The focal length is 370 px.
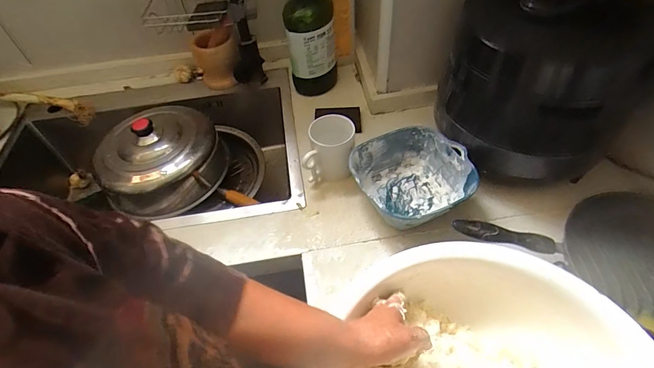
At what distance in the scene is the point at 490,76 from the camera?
55.5cm

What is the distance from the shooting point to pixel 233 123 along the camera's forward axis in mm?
917

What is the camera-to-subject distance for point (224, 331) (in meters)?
0.301

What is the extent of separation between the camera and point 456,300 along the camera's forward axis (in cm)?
48.7

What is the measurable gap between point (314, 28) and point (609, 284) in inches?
26.43

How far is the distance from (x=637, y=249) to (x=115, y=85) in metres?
1.130

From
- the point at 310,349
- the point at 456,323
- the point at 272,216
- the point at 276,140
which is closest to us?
the point at 310,349

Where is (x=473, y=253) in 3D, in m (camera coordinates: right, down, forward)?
(0.182, 0.086, 0.454)

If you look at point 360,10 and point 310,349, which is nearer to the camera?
point 310,349

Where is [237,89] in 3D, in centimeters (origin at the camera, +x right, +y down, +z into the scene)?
(-21.6, -22.9, 88.3)

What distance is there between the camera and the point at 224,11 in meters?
0.759

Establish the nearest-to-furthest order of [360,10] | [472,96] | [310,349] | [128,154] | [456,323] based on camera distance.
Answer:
[310,349] < [456,323] < [472,96] < [128,154] < [360,10]

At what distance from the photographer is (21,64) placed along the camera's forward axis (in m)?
0.882

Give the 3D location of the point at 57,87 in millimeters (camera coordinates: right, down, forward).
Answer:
(-680, -243, 921)

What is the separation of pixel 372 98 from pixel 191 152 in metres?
0.393

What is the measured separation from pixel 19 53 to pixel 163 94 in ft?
1.105

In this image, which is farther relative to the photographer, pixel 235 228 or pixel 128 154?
pixel 128 154

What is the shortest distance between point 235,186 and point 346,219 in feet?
1.055

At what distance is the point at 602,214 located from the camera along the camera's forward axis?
59.2cm

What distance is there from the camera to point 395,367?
0.434 meters

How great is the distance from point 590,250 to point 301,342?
1.613ft

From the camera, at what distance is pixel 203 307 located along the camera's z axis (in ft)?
0.983
